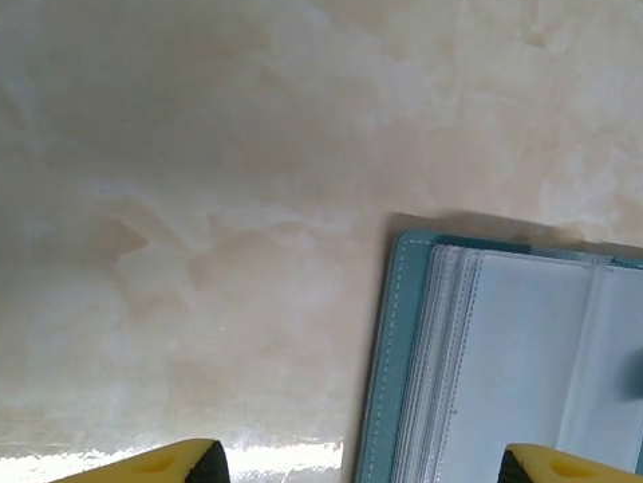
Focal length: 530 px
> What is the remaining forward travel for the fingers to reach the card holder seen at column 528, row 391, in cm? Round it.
8
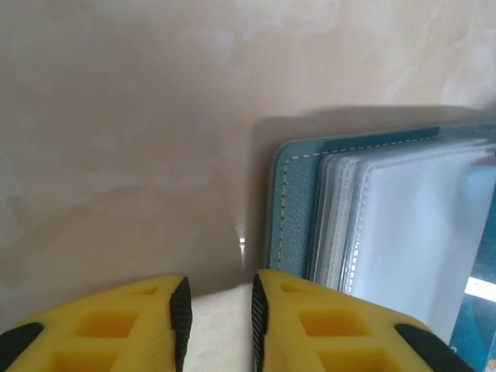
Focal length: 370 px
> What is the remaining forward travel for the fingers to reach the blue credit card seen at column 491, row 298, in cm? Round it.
2
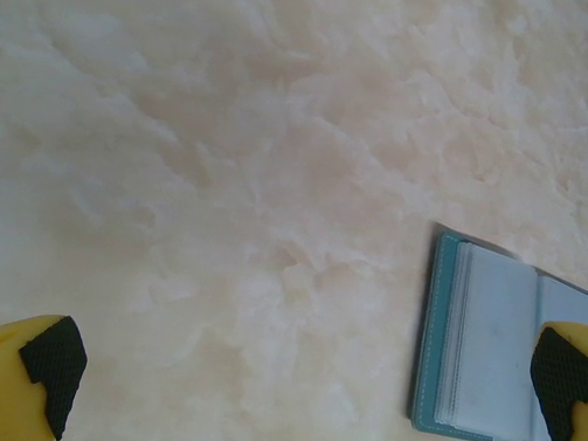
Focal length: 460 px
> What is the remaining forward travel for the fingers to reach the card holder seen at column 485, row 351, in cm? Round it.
11
